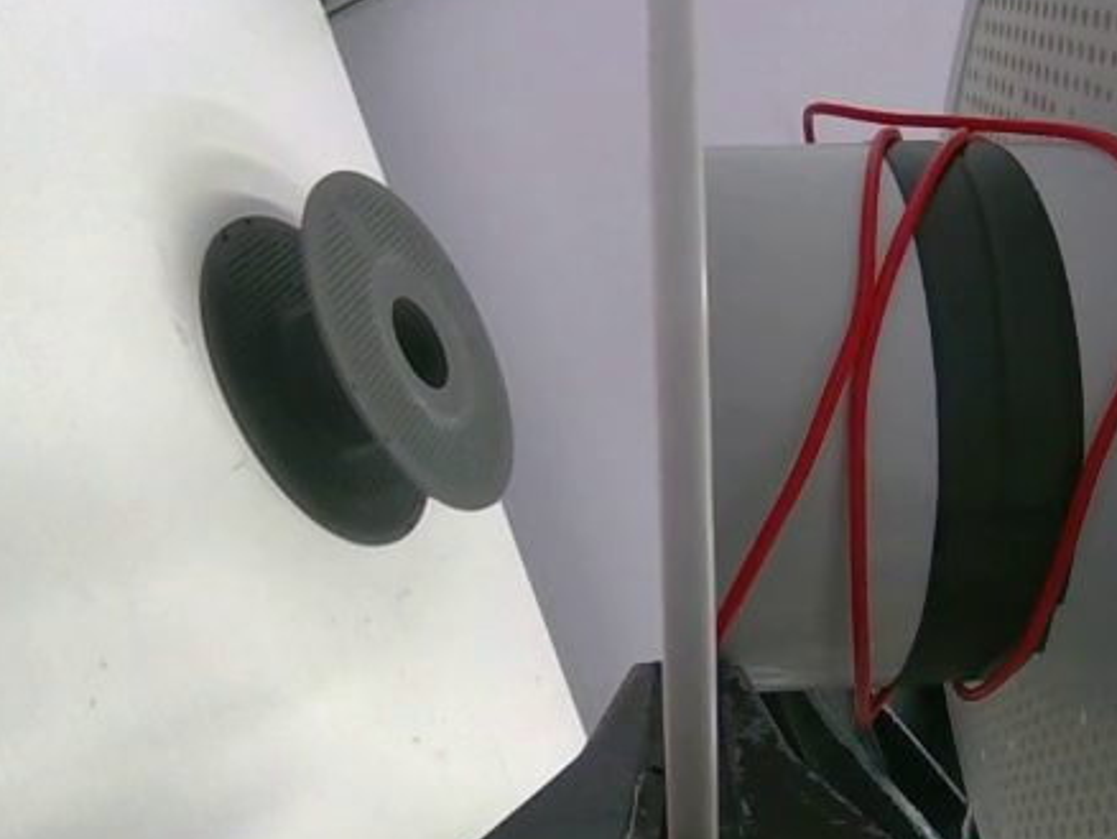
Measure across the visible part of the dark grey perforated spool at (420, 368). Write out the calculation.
Physical size ~ 19.3 cm
Endpoints: (322, 182), (491, 502)
Size in the image = sqrt((491 - 322)**2 + (502 - 182)**2) = 362 px
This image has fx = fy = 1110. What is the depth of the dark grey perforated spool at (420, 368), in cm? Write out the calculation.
Distance from the camera = focal length * physical size / size in the image = 1110 * 19.3 / 362 = 59.2 cm
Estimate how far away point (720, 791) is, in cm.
9.6
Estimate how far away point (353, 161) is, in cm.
78.0
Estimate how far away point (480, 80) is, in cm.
82.7
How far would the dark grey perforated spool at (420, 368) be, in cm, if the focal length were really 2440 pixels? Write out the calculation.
Distance from the camera = focal length * physical size / size in the image = 2440 * 19.3 / 362 = 130.1 cm
